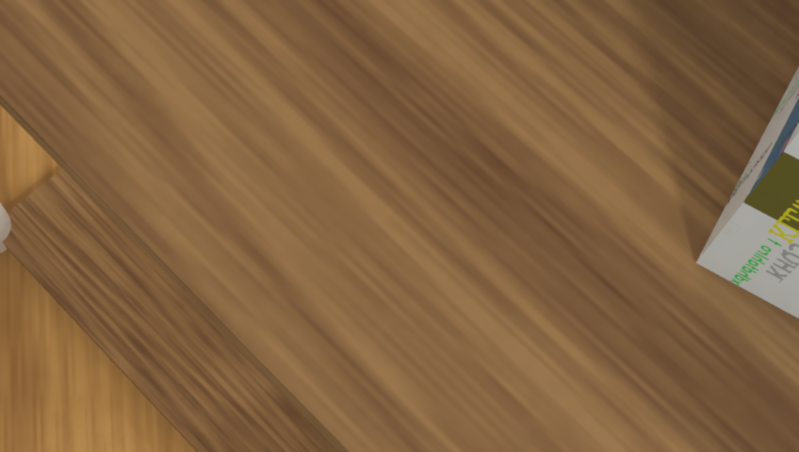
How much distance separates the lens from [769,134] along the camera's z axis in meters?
0.208

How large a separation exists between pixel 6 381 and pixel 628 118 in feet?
1.117

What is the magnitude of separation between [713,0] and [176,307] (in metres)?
0.307

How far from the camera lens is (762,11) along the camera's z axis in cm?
23.3

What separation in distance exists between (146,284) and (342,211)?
296mm

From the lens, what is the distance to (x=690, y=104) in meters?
0.223

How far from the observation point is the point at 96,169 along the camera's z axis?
0.212 m

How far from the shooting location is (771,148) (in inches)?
7.48

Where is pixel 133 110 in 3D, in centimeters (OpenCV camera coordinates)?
(-5.0, -2.2, 21.7)

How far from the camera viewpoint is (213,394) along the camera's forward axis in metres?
0.472

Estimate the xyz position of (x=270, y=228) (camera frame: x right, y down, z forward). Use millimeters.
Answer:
(-23, 0, 209)

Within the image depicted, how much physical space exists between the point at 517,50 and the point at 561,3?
1.4cm

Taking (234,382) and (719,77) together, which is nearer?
(719,77)

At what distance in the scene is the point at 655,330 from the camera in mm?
205

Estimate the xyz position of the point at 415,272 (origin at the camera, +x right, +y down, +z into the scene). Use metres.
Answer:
(0.003, 0.008, 0.207)

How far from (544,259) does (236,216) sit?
56 millimetres

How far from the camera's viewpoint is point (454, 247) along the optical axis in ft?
0.687

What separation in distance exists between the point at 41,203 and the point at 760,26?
35.3cm

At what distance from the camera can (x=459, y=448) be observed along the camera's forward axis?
0.640 feet

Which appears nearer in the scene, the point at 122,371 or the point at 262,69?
the point at 262,69

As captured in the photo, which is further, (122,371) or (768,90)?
(122,371)
